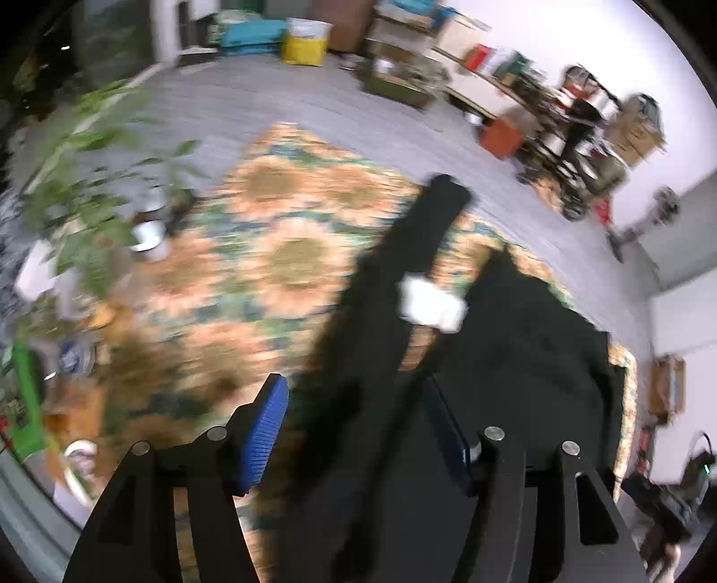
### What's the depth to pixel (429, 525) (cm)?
14.9

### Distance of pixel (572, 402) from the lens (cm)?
22.5

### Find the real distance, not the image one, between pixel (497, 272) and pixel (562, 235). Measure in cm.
157.7

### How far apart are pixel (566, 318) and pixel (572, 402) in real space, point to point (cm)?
10.2

